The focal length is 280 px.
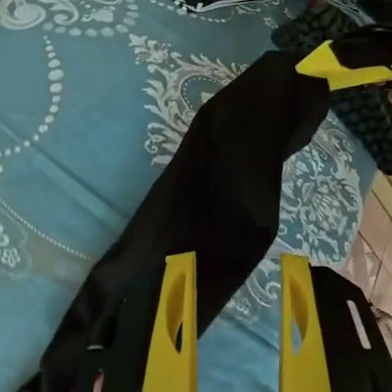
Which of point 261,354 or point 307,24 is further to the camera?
point 307,24

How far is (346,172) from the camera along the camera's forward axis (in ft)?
1.823

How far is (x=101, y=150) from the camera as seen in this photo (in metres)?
0.371

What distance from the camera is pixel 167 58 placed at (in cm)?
47.4

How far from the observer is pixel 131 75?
433 millimetres

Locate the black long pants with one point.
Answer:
(210,179)

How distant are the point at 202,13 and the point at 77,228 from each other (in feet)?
1.644

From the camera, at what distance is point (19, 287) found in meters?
0.277

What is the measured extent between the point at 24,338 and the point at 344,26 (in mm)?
773

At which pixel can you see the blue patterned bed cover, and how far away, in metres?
(48, 107), 0.364 metres

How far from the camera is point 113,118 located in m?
0.394

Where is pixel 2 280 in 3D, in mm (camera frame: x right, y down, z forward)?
(-219, 79, 271)

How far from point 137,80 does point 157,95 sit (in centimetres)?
3.9

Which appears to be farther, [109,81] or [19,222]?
[109,81]

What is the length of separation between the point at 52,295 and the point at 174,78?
0.366 metres

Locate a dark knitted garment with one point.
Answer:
[362,117]

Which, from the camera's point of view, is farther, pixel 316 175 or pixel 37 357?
pixel 316 175

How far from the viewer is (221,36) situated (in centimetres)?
55.2

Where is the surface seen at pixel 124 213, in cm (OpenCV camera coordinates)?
(-8.9, 2.0, 35.4)

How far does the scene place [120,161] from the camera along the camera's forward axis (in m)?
0.376
